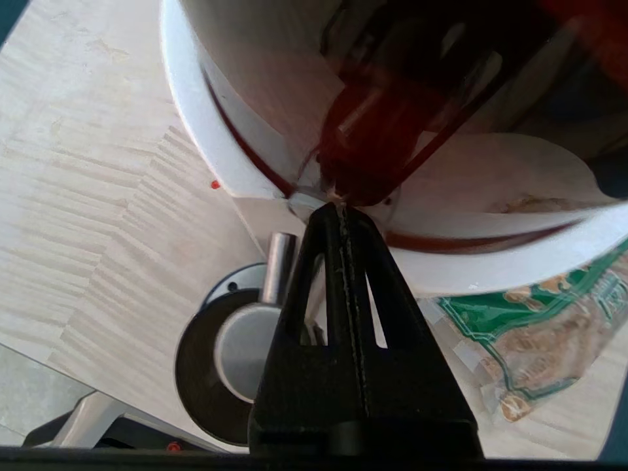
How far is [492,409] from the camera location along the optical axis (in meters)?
0.344

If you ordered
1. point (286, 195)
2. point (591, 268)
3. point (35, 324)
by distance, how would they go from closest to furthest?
point (286, 195), point (591, 268), point (35, 324)

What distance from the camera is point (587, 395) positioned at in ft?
1.204

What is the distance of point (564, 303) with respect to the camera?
0.305 metres

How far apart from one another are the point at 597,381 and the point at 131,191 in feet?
1.462

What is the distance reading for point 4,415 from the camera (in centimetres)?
105.1

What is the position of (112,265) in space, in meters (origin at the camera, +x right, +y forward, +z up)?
(-0.180, 0.368, -0.027)

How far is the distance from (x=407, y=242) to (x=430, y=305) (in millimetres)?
189

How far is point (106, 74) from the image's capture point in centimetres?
39.9

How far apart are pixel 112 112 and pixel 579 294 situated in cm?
42.3

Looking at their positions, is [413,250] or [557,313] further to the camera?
[557,313]

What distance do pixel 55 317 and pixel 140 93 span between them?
21.9 cm

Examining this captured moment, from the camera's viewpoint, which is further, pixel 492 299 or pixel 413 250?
pixel 492 299

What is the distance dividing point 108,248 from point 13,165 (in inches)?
4.90

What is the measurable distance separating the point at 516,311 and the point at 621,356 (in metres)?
0.151

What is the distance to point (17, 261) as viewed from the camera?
1.204 ft

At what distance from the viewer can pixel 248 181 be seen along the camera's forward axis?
0.139m

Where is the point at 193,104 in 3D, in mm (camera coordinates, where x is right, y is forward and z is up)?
(-42, 143, 45)

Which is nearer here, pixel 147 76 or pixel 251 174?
pixel 251 174

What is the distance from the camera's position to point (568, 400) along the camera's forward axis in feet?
1.200

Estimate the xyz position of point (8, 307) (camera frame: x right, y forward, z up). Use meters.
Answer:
(-0.272, 0.361, -0.064)

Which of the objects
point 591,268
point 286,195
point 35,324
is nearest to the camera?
point 286,195

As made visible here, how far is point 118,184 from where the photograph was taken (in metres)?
0.380
